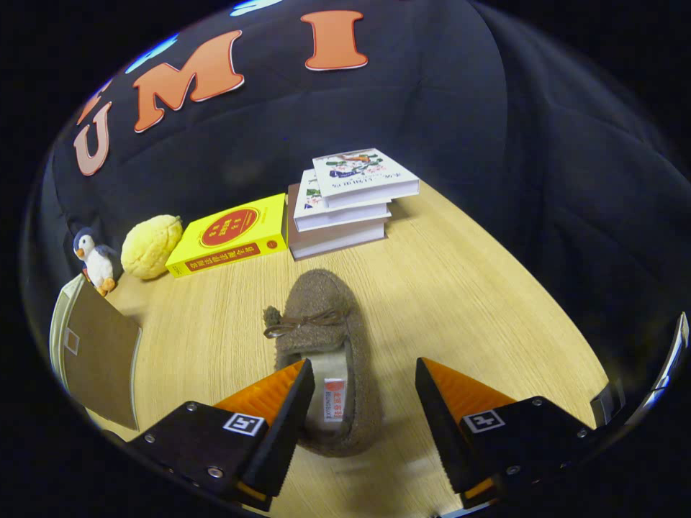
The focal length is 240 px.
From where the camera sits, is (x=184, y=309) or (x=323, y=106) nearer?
(x=184, y=309)

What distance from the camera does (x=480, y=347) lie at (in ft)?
0.70

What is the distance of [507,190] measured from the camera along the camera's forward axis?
63.3 centimetres

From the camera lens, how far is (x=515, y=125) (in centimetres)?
46.2

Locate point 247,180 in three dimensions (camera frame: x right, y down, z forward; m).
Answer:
(-0.276, -0.253, 0.588)

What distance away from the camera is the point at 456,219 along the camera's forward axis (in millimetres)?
407

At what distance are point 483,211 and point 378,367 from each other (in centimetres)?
75.2

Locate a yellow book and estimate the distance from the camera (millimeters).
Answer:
(229, 233), 421 millimeters

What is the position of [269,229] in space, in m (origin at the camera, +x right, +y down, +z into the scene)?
(-0.136, -0.060, 0.405)

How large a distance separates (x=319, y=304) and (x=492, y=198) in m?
0.77

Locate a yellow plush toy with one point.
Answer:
(150, 247)

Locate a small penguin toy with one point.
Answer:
(94, 260)

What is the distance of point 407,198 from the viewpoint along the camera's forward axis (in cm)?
49.7

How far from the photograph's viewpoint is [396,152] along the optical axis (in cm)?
61.2

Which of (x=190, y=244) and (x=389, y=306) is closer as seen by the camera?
(x=389, y=306)

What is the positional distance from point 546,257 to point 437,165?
487mm

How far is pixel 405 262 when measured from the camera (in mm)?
342

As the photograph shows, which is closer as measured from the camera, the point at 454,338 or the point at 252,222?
the point at 454,338

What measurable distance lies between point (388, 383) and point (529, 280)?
258 millimetres

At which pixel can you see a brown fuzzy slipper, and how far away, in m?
[322, 338], 0.188 m

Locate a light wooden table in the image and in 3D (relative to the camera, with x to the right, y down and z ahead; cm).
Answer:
(474, 288), at (17.2, 4.4, 28.0)

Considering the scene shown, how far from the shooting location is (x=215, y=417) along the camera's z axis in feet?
0.20
